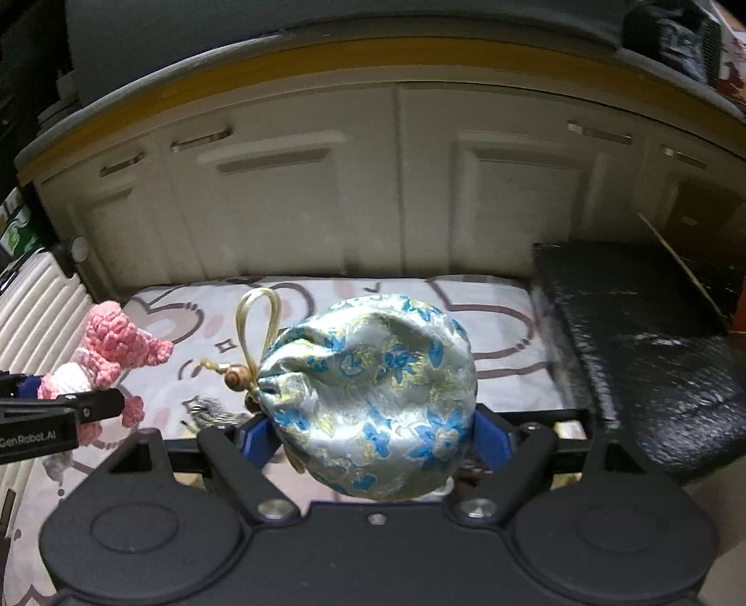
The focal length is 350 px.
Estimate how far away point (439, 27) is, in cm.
26.0
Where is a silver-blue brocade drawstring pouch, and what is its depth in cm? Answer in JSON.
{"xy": [366, 392], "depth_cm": 12.1}
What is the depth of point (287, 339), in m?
0.124
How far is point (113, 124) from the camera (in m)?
0.329
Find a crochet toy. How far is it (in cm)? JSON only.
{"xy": [115, 346], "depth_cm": 16.6}
